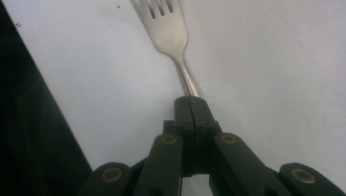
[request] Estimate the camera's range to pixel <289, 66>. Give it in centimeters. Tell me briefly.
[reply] The depth is 11.5 cm.
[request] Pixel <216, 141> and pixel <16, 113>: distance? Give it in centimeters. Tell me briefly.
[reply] Looks like 12.6 cm.
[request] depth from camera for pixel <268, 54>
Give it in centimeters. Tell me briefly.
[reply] I'd say 11.5 cm.
